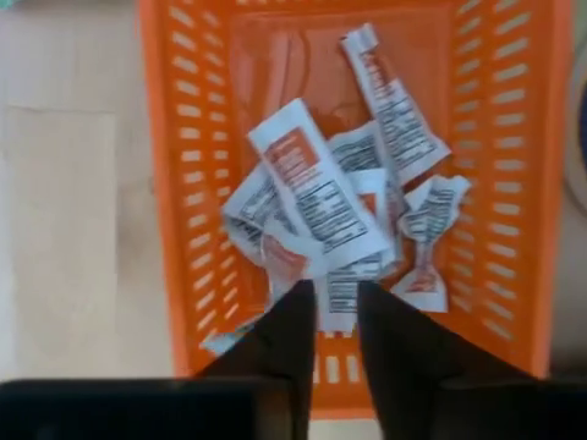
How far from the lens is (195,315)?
127 mm

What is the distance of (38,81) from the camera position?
0.162m

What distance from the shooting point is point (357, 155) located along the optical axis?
0.149 metres

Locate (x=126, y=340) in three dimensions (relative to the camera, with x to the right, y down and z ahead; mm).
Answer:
(-76, 55, 180)

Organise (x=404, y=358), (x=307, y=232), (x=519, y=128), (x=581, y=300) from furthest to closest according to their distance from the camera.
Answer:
(x=581, y=300) → (x=307, y=232) → (x=519, y=128) → (x=404, y=358)

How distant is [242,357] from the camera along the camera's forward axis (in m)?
0.064

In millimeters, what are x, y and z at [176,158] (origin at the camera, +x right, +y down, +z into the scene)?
(-34, -18, 116)

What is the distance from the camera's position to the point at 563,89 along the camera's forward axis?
0.336 feet

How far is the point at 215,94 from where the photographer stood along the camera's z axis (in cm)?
14.4

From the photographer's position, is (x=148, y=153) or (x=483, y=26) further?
(x=148, y=153)

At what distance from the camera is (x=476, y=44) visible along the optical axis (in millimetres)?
138

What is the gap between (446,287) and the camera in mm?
162

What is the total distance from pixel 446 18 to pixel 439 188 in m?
0.065

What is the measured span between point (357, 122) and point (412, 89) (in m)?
0.025

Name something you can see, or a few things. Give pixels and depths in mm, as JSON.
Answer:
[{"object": "orange slotted plastic tray", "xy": [181, 183], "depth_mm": 119}]

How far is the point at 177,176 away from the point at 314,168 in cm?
5.0

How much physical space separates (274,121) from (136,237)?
8.0 centimetres
